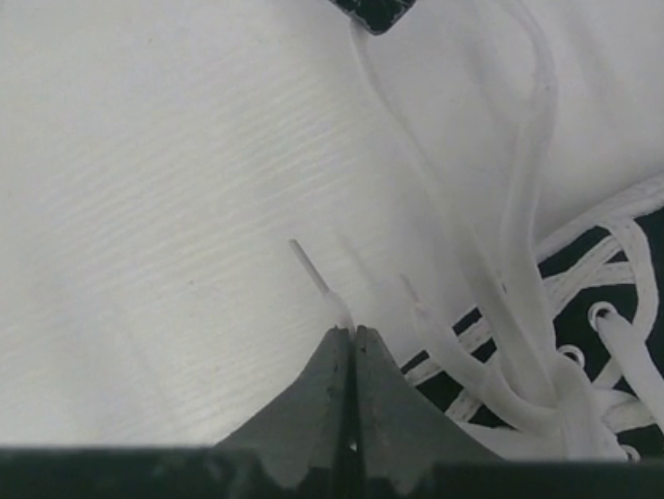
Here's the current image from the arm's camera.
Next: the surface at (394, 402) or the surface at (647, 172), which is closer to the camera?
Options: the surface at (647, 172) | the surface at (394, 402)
the surface at (394, 402)
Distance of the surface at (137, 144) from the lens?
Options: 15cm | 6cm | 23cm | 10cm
23cm
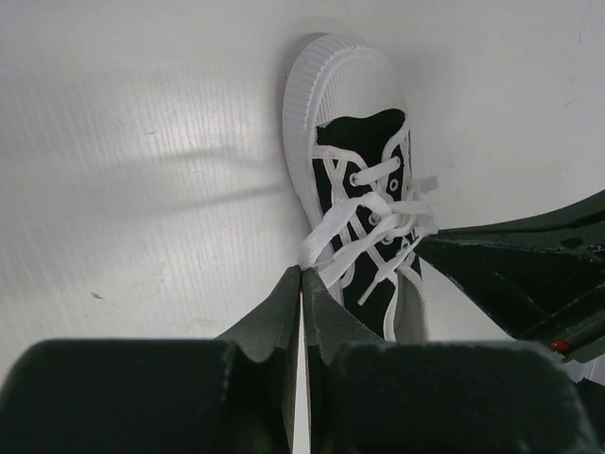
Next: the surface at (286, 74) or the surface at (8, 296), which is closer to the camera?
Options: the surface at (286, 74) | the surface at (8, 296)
the surface at (8, 296)
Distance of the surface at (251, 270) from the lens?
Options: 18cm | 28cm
28cm
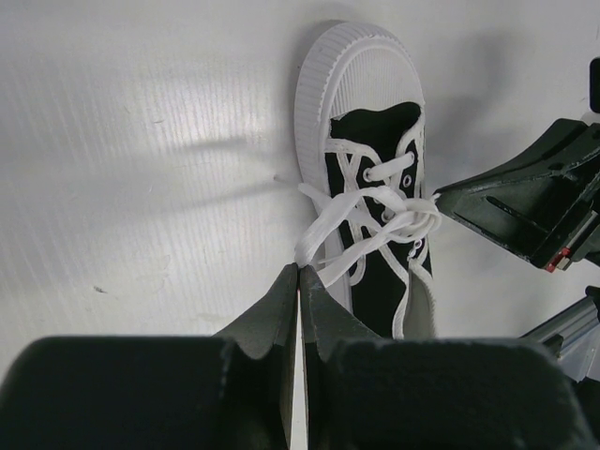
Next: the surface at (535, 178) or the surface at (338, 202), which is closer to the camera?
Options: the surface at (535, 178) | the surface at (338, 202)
the surface at (338, 202)
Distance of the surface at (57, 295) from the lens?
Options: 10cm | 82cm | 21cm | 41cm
21cm
